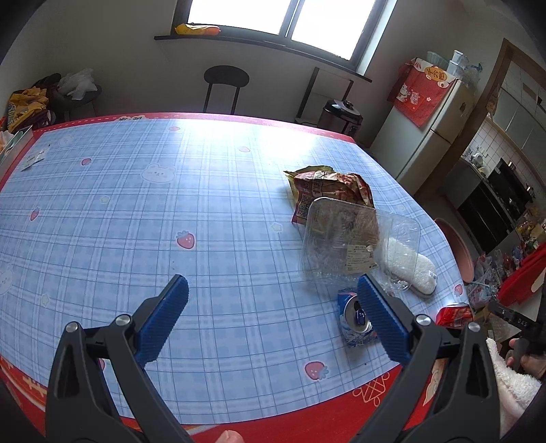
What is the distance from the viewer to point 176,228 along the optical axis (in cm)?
27.1

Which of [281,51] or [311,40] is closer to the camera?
[281,51]

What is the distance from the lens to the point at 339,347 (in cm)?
21.9

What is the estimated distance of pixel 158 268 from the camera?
0.744 ft

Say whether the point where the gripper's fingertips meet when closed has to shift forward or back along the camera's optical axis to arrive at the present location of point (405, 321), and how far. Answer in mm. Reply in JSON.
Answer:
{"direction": "back", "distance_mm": 65}

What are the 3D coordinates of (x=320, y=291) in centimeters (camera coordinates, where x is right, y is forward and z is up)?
(6.4, 26.8, -9.8)

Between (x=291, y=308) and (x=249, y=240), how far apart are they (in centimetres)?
10.9

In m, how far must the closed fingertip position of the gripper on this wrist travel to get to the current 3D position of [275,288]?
0.135

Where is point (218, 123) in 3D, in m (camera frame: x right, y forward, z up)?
(-0.140, 0.487, 0.243)

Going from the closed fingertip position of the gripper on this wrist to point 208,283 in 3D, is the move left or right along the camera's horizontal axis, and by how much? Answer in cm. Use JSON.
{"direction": "left", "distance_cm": 7.7}

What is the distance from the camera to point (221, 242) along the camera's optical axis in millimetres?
277

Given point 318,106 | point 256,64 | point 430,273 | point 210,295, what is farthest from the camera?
point 318,106

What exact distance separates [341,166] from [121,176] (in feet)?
1.602

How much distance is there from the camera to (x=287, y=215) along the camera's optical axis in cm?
34.2

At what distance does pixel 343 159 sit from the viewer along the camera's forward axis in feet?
1.742

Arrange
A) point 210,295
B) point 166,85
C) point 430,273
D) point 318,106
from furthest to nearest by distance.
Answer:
point 318,106, point 166,85, point 430,273, point 210,295

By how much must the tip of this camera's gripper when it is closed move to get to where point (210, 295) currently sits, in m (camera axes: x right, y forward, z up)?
(-0.073, 0.096, -0.055)

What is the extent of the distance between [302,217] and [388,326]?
0.841 feet

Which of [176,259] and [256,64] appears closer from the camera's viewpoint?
[176,259]

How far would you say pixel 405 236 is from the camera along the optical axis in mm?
278

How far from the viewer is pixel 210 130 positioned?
17.93 inches

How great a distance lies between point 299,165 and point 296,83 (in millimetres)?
1127

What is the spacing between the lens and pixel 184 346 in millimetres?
179

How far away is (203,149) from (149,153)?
11.3cm

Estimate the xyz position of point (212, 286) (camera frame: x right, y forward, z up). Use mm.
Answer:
(-73, 234, -81)

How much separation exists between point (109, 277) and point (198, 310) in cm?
12.4

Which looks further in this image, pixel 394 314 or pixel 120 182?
pixel 120 182
